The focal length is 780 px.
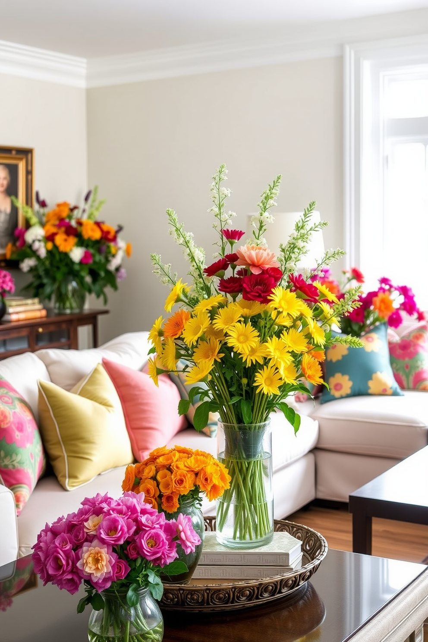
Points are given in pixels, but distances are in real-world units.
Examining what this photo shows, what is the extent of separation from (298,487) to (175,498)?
2193mm

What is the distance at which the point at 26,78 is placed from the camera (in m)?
5.33

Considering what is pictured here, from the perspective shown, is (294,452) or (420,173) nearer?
(294,452)

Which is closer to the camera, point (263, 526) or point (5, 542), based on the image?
point (263, 526)

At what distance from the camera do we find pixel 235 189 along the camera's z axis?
5.22m

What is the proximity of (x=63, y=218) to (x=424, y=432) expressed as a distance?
2901 mm

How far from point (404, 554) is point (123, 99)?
382 cm

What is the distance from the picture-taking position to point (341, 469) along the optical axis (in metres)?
3.76

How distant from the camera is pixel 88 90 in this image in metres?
5.82

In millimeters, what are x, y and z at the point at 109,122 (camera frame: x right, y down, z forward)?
(-771, -1467, 5750)

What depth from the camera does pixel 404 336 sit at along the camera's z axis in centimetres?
423

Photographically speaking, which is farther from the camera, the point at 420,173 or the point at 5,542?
the point at 420,173

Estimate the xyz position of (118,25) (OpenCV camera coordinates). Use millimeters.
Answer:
(-575, -1784, 4695)

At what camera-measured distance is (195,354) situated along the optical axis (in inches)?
61.6

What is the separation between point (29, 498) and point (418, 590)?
53.4 inches

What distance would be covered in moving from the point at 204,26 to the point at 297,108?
768mm

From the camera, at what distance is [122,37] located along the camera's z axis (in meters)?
4.98

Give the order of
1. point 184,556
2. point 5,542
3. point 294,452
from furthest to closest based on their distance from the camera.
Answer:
point 294,452
point 5,542
point 184,556

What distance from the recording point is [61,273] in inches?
204

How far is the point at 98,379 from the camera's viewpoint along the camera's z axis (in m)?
2.98

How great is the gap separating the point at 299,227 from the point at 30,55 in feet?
14.1

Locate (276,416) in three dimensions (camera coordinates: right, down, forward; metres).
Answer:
(0.29, 0.45, 3.63)

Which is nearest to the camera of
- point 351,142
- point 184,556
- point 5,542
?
point 184,556
